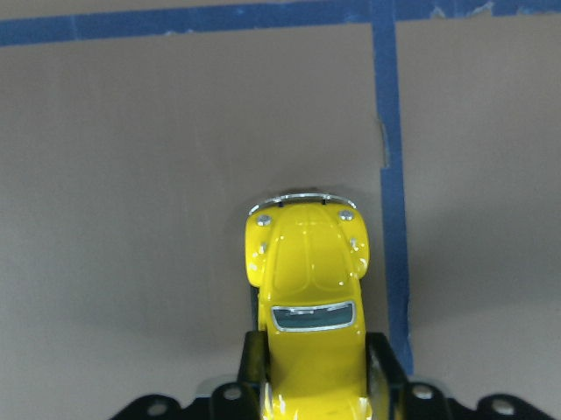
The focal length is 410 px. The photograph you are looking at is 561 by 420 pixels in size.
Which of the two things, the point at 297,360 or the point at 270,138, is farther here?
the point at 270,138

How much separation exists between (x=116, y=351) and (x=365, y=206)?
0.123 meters

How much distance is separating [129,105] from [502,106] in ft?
0.515

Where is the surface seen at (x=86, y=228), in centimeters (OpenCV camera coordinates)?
(-8.0, 0.7, 16.6)

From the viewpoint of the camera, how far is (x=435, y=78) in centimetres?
17.2

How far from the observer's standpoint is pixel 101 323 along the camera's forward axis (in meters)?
0.171

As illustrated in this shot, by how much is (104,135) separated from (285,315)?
0.101 metres

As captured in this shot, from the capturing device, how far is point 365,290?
179mm

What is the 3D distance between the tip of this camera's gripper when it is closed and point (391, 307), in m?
0.044

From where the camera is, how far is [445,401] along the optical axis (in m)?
0.107

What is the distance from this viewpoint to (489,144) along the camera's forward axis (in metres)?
0.177

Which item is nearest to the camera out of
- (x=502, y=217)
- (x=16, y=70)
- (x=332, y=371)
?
(x=332, y=371)

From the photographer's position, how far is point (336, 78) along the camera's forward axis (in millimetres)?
168

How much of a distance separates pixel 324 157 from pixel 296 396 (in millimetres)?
96

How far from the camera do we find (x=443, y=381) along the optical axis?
0.187 metres

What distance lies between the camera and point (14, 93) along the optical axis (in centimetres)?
15.9

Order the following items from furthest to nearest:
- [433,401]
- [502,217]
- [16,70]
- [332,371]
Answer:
[502,217] → [16,70] → [332,371] → [433,401]

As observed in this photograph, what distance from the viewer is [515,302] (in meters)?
0.186

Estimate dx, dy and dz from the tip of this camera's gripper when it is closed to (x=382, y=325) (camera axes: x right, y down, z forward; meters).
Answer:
(0.032, -0.006, 0.021)

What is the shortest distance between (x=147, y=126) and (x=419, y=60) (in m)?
0.116

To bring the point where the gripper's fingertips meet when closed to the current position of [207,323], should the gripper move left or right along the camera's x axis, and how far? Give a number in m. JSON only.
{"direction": "left", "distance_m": 0.045}

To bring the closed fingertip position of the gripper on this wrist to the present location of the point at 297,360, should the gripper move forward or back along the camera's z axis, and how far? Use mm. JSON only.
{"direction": "back", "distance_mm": 25}

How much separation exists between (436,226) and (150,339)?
133mm

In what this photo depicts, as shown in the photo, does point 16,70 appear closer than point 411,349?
Yes

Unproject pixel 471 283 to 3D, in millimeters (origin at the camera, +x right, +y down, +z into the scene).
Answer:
(85, 32, 183)

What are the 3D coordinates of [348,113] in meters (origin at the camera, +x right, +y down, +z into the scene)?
(0.027, -0.041, 0.170)

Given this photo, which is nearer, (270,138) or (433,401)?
(433,401)
